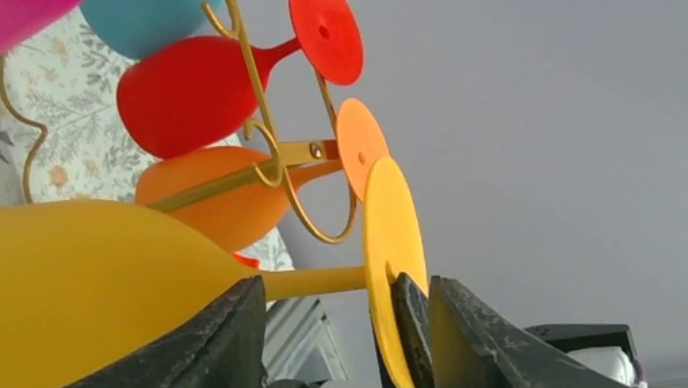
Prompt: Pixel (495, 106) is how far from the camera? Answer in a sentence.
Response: I'd estimate 30.8 inches.

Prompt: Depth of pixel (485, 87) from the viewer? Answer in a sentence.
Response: The camera is 30.7 inches from pixel (485, 87).

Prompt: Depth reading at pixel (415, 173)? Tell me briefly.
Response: Somewhere near 33.5 inches.

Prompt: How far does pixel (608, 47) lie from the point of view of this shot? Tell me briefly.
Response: About 28.2 inches from the camera.

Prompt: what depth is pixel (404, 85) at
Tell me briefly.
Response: Around 32.0 inches.

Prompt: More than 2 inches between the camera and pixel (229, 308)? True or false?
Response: true

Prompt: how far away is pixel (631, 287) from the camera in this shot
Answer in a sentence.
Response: It's about 31.7 inches away.

